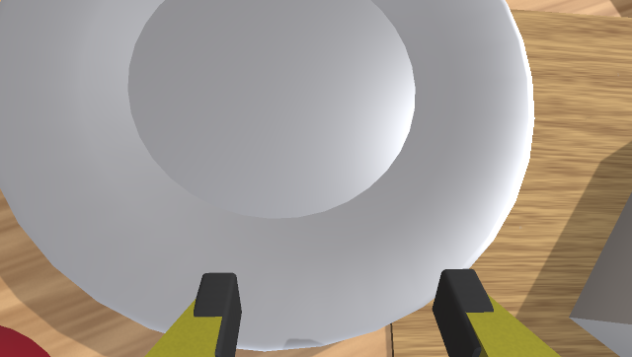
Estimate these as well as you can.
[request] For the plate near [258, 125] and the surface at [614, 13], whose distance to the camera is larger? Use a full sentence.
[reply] Of the plate near [258, 125] and the surface at [614, 13], the more distant from the viewpoint is the surface at [614, 13].
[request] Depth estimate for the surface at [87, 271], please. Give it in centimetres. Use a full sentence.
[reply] Looking through the camera, the surface at [87, 271] is about 14.1 centimetres away.
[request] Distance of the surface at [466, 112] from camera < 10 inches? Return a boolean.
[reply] true
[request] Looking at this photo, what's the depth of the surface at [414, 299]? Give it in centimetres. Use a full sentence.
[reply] Looking through the camera, the surface at [414, 299] is about 15.4 centimetres away.
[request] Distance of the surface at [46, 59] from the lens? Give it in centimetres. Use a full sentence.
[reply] The surface at [46, 59] appears at a camera distance of 16.7 centimetres.
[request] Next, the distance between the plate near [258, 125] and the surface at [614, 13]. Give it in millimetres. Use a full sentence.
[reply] distance from the plate near [258, 125] to the surface at [614, 13] is roughly 234 millimetres
